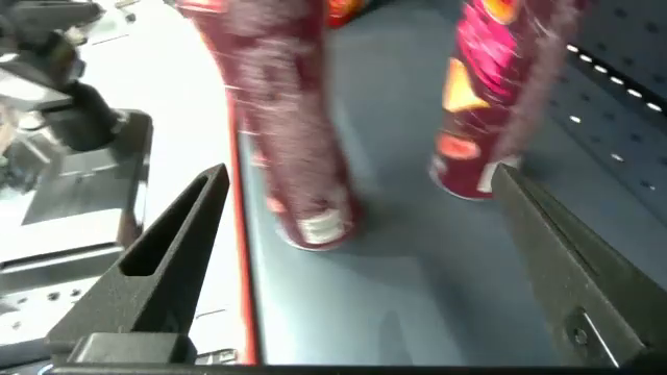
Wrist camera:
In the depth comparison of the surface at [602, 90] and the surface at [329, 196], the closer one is the surface at [329, 196].
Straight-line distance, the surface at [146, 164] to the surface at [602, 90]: 0.549 m.
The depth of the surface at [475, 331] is 0.227 m.
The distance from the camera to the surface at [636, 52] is 0.243 m.
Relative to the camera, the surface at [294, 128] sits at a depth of 0.167 m.
